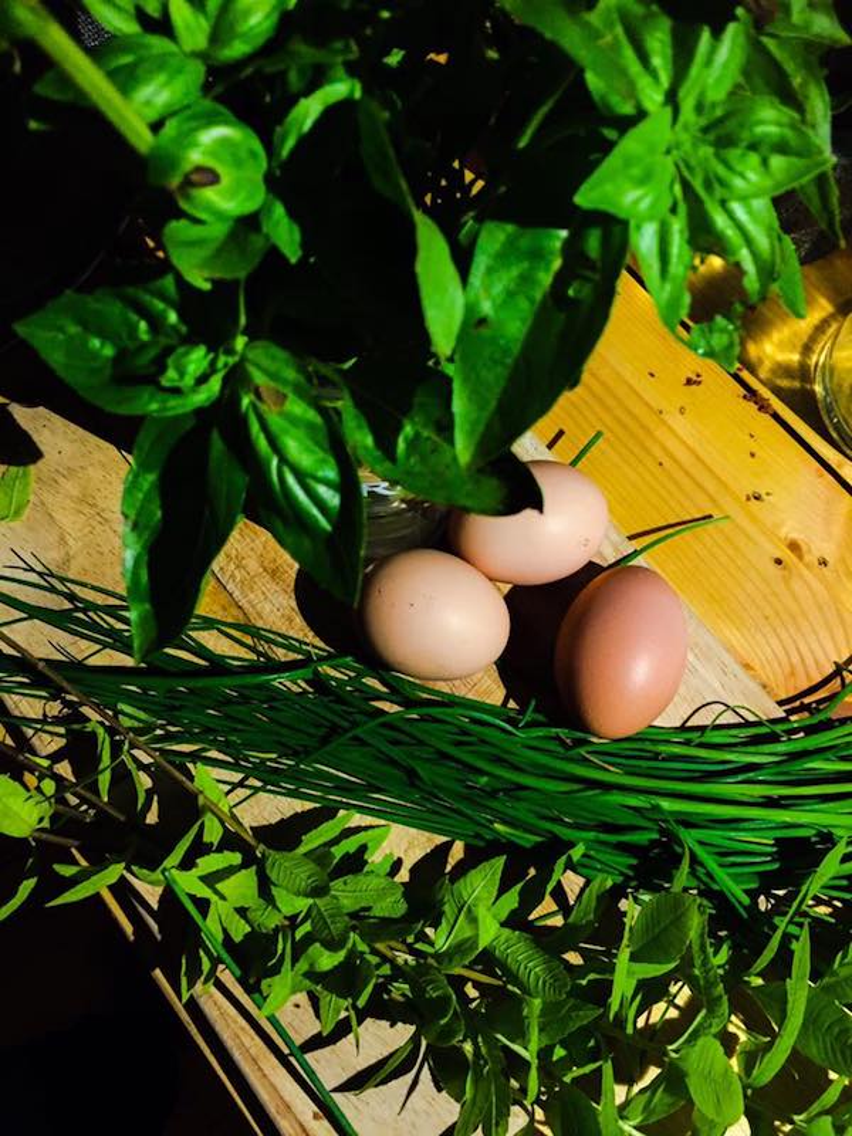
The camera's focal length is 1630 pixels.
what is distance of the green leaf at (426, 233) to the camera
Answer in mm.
Approximately 351 millimeters.

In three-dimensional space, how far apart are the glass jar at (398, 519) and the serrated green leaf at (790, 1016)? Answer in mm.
Close to 201 millimeters.

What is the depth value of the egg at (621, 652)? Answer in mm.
534 millimeters, roughly.

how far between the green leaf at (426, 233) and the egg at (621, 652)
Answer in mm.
approx 218 millimeters

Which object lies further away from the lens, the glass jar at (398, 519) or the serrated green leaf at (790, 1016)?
The glass jar is further away.

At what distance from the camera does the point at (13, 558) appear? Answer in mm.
I'd estimate 578 millimeters.

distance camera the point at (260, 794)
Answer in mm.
The camera is 563 millimeters from the point at (260, 794).

